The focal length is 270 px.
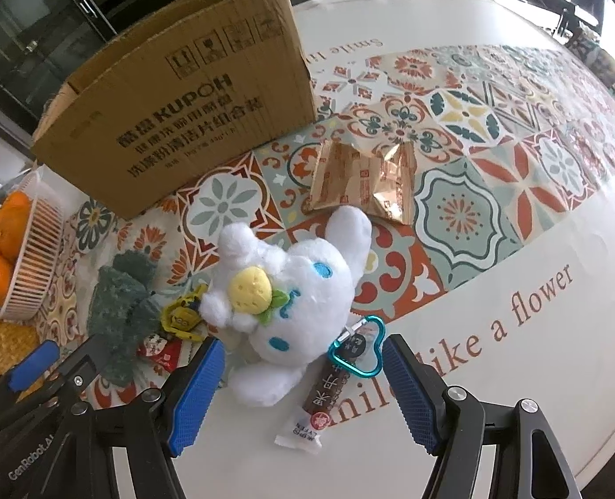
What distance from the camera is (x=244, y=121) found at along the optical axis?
216 millimetres

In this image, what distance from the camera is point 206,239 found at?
9.20 inches

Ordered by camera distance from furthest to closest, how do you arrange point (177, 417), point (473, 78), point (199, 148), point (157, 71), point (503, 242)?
point (473, 78), point (199, 148), point (503, 242), point (157, 71), point (177, 417)

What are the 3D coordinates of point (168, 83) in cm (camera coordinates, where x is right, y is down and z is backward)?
(-9.8, -12.2, -15.1)

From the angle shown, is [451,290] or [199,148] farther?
[199,148]

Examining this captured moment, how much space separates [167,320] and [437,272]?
0.222 m

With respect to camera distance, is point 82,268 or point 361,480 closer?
point 361,480

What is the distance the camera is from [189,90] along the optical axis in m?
0.165

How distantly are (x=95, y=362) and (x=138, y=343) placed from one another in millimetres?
87

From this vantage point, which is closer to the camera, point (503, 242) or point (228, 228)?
point (228, 228)

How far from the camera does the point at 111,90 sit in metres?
0.129

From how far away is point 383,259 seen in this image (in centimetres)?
20.0

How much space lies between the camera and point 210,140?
0.219 m

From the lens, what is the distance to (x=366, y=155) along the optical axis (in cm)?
19.2

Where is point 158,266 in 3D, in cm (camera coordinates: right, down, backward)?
(-14.2, 1.4, -23.2)

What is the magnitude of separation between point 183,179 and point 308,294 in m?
0.184

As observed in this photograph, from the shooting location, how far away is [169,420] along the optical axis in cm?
6.1

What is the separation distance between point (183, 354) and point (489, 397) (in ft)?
0.824

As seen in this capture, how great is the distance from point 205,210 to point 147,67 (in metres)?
0.144

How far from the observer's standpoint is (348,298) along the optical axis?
0.522 ft

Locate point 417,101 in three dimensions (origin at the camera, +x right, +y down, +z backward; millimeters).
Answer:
(120, -164, -250)

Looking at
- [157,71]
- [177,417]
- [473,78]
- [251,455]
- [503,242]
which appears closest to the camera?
[177,417]

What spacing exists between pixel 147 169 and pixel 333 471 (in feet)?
0.975
